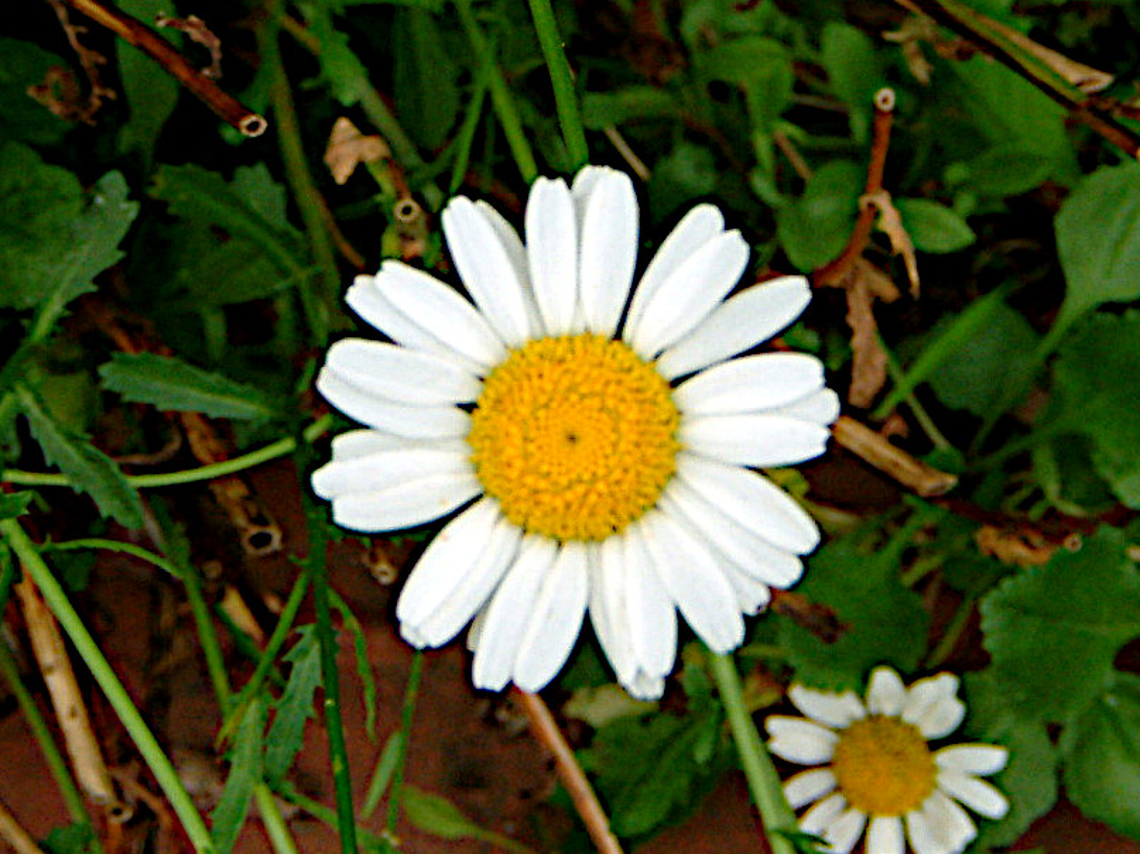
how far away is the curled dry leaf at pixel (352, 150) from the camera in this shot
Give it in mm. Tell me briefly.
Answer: That's 174 millimetres.
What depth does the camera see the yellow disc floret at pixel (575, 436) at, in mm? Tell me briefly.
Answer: Around 156 millimetres.
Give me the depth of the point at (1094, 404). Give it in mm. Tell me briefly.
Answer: 199 millimetres or so.
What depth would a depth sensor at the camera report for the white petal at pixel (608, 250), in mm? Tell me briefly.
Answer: Depth: 156 millimetres.
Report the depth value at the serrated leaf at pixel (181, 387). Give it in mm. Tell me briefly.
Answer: Its depth is about 173 millimetres.
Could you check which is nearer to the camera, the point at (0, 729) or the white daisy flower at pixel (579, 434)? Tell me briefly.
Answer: The white daisy flower at pixel (579, 434), it seems.
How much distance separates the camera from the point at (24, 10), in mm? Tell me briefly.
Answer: I'd say 199 millimetres.
